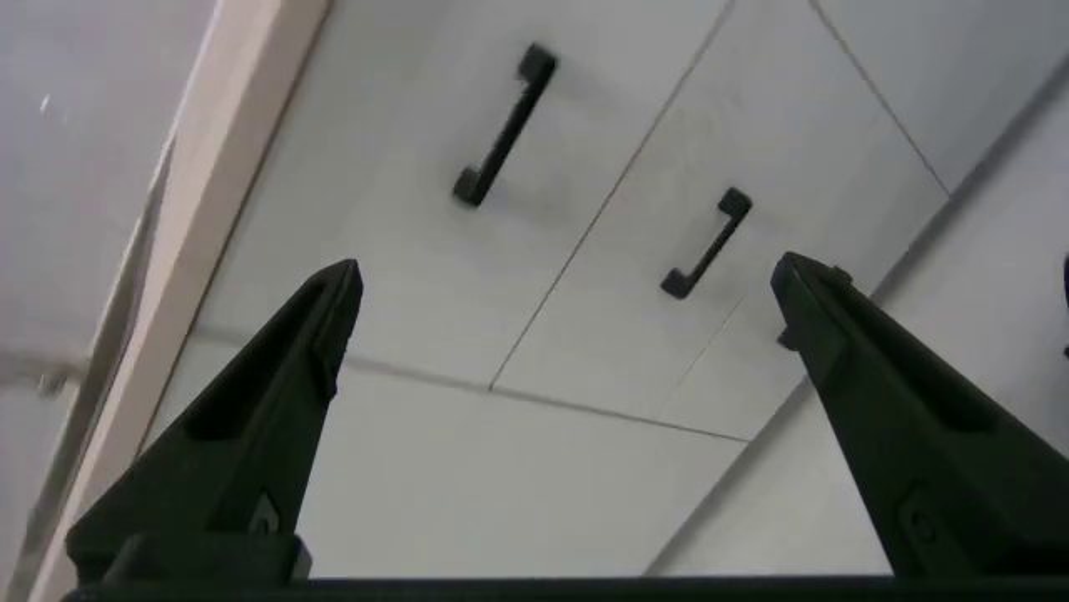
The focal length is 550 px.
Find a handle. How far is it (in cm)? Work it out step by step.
Pixel: (537, 67)
Edge pixels: (464, 201), (546, 51)
Size in pixels = √((546 - 464)² + (201 - 51)²) = 171 px
True size ≈ 9.6 cm
Depth = focal length × true size / size in pixels = 550 × 9.6 / 171 = 30.9 cm
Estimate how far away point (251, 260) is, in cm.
30.7
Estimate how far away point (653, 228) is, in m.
0.418
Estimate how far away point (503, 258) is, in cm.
37.9
